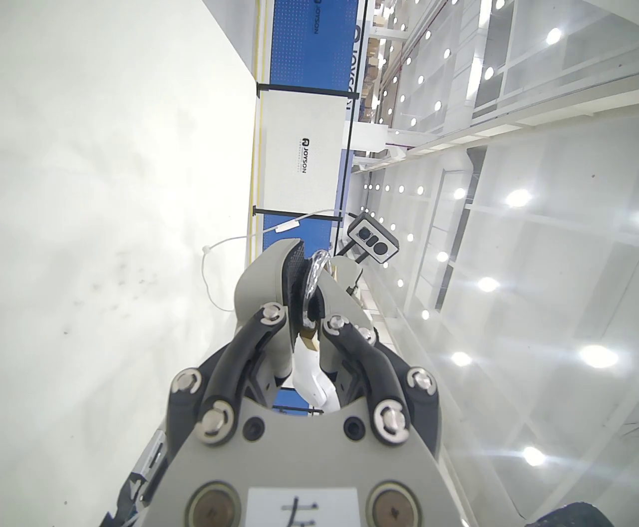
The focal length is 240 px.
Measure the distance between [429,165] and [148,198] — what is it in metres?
6.531

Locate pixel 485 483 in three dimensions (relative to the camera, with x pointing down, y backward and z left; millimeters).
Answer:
(3578, -3514, -2841)

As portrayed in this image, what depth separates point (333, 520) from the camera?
0.044m

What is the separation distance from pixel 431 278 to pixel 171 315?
18.843 feet

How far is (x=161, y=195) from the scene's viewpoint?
0.914 ft

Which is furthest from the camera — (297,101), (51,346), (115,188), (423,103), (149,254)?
(423,103)

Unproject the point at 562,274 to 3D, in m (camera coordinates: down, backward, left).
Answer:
(0.141, -2.985, -3.388)

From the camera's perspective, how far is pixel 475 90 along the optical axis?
4.066 meters

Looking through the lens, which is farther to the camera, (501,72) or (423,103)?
(423,103)

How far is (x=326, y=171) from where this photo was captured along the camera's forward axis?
8.695 feet

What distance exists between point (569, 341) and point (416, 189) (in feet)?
14.240

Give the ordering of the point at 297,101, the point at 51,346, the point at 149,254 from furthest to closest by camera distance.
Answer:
1. the point at 297,101
2. the point at 149,254
3. the point at 51,346

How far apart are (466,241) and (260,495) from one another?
538.6 centimetres

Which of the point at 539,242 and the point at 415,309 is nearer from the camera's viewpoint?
the point at 539,242

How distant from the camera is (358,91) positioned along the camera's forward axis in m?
2.357

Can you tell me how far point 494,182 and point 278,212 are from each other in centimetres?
382.2

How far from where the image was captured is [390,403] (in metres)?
0.062

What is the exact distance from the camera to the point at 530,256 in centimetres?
337.7

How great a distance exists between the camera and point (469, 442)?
12.832 feet

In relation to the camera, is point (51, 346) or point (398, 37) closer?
point (51, 346)

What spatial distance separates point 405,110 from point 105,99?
24.558ft

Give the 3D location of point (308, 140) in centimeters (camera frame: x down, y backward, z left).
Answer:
(-132.6, -255.3, 2.5)

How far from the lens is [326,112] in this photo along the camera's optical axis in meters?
2.437
